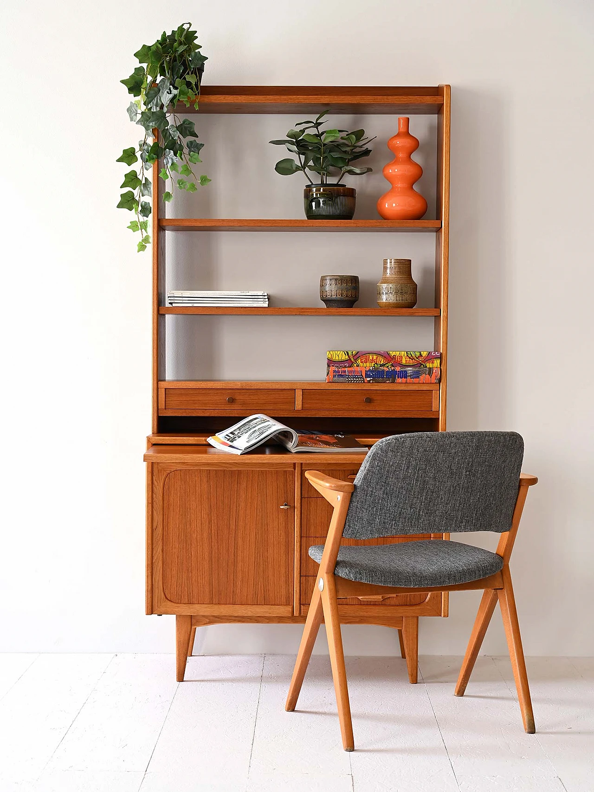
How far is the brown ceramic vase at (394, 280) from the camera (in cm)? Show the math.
Edges: (396, 258), (396, 308)
True span ≈ 17.1 cm
Apparent span = 308 − 258 = 50 px
Focal length ≈ 720 px
Depth = focal length × true span ÷ apparent span = 720 × 17.1 ÷ 50 = 246.2 cm
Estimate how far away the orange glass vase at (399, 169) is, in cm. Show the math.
Edges: (402, 117), (402, 220)
True span ≈ 35.7 cm
Apparent span = 220 − 117 = 103 px
Depth = focal length × true span ÷ apparent span = 720 × 35.7 ÷ 103 = 249.6 cm
